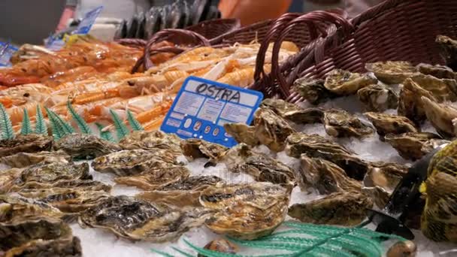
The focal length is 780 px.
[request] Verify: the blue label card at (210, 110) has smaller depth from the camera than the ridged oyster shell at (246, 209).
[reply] No
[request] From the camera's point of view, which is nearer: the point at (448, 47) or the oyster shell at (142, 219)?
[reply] The oyster shell at (142, 219)
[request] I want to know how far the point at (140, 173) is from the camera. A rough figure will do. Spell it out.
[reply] Twenty-nine inches
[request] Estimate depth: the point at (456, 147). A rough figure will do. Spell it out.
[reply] Twenty-four inches
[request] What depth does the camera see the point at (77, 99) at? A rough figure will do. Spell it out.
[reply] Fifty-four inches
